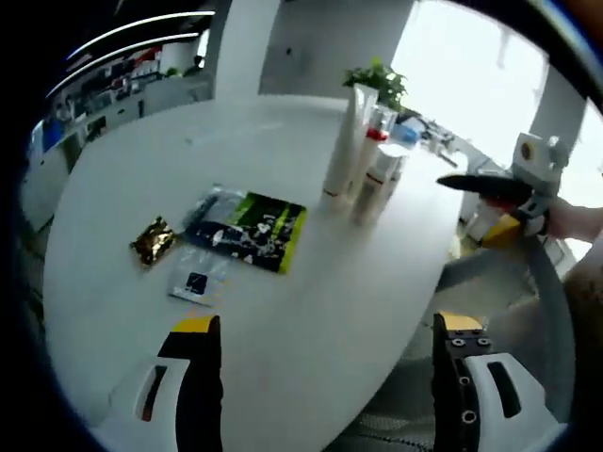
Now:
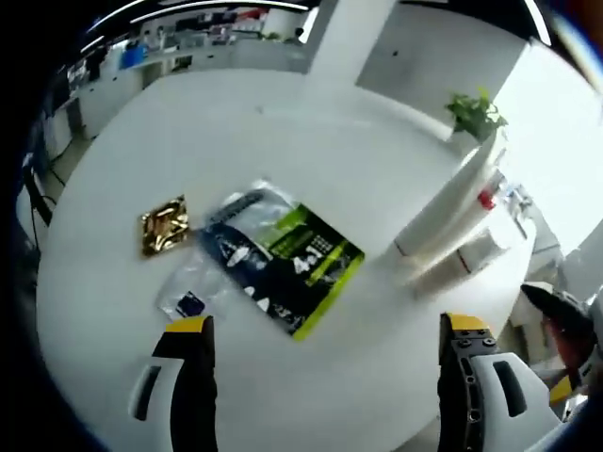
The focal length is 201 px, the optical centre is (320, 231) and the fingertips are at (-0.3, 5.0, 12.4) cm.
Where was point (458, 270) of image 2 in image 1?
[374, 187]
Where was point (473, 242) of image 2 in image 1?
[376, 164]
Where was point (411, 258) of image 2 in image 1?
[340, 196]
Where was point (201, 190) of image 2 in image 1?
[170, 208]
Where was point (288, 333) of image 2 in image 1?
[274, 271]
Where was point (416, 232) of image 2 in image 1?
[333, 174]
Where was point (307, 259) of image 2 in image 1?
[267, 222]
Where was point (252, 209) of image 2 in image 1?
[214, 207]
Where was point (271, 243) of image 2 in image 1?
[238, 220]
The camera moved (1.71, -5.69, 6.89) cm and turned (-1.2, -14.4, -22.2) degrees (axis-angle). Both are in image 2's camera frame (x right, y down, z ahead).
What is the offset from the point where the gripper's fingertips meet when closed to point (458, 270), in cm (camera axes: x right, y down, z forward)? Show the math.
Same point in image 1: (374, 187)
Lens distortion: too large to triangulate
Depth ~ 14.8 cm
Right of the camera ~ 12.5 cm
Down from the camera ~ 3.5 cm
From the fingertips = (right, down, depth) - fingertips = (12.5, 3.5, 14.8) - (-0.3, 5.0, 12.4) = (12.8, -1.5, 2.4) cm
If I closed now, would that point be between the fingertips? no
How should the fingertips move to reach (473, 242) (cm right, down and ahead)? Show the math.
Same point in image 1: (376, 164)
Lens distortion: too large to triangulate
Depth ~ 13.6 cm
Right of the camera ~ 13.3 cm
Down from the camera ~ 0.9 cm
From the fingertips = (right, down, depth) - fingertips = (13.3, 0.9, 13.6) - (-0.3, 5.0, 12.4) = (13.6, -4.1, 1.2) cm
If I closed now, would that point be between the fingertips? no
